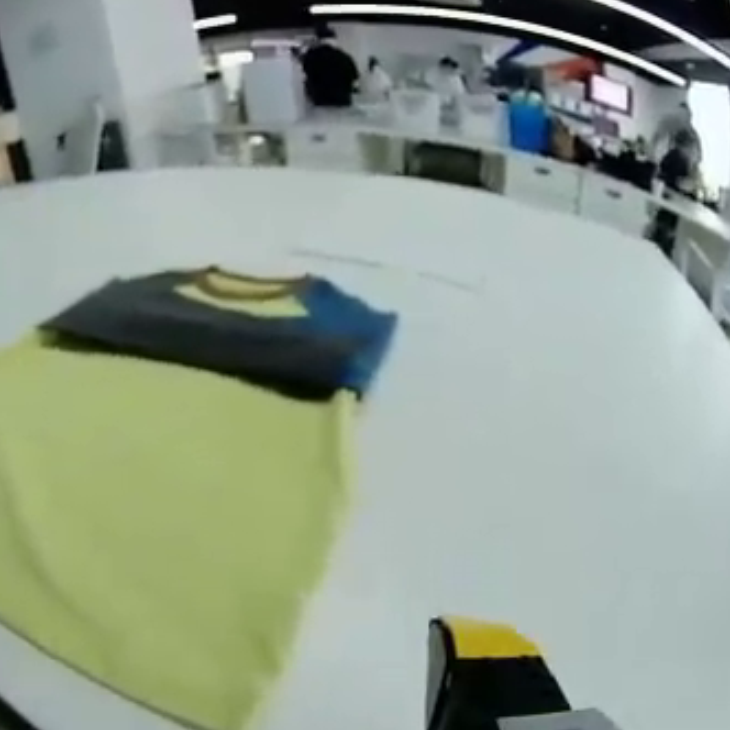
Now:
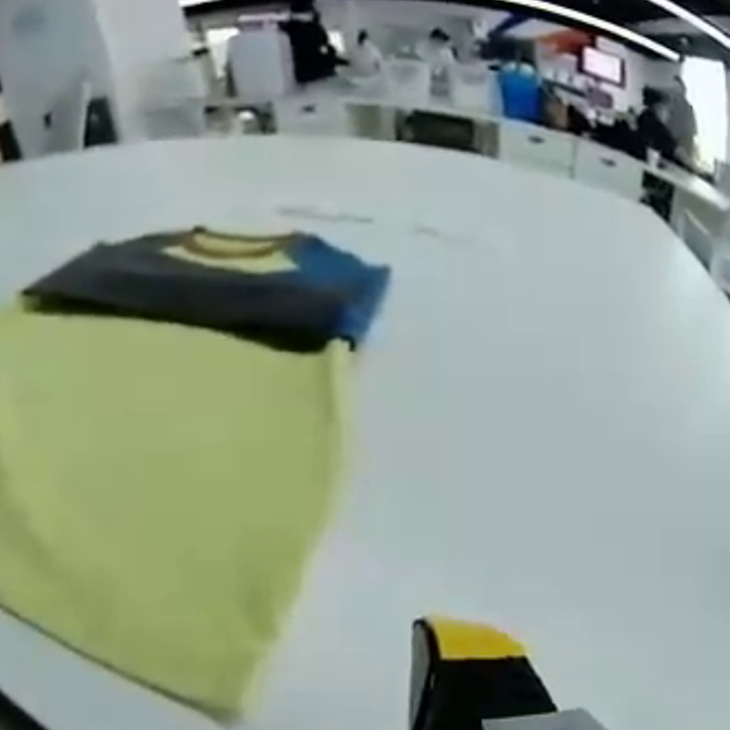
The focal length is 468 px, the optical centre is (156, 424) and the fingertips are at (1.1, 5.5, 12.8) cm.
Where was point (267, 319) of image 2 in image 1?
[276, 368]
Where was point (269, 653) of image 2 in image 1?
[274, 688]
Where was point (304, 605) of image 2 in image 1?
[305, 643]
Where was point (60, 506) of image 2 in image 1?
[72, 542]
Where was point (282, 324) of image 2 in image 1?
[291, 373]
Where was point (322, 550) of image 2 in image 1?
[323, 590]
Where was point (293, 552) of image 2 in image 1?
[295, 592]
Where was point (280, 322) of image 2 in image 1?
[289, 371]
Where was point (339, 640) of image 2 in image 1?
[339, 676]
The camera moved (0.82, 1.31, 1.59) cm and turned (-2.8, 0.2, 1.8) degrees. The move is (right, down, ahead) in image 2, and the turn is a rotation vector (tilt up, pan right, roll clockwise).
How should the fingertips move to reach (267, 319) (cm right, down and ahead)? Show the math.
Same point in image 1: (276, 368)
Lens distortion: small
Without the rotation = (276, 368) rotated by (2.8, -0.2, -1.8) degrees = (273, 341)
Parallax in y = 341 - 319 = 22 px
Pixels from centre = 341 - 424 = -83 px
Depth = (focal length * move down - pixels from centre * move ahead) / parallax = (468 * 1.31 - (-83) * 1.59) / 22 = (613.08 - (-131.97)) / 22 = 745.05 / 22 = 33.9 cm
Right of the camera ≈ 8.3 cm
Down from the camera ≈ -7.9 cm
Offset = (right, down, depth) - fingertips = (8.3, -7.9, 33.9) - (1.1, 5.5, 12.8) = (7.2, -13.4, 21.1) cm
Would closing now pinch that exact spot? no
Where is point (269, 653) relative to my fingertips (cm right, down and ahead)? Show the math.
Same point in image 1: (274, 688)
Lens distortion: too large to triangulate
Depth by eye ≈ 17.3 cm
Right of the camera ≈ 4.7 cm
Down from the camera ≈ 9.5 cm
Offset = (right, down, depth) - fingertips = (4.7, 9.5, 17.3) - (1.1, 5.5, 12.8) = (3.6, 4.0, 4.5) cm
Would closing now pinch that exact spot? no
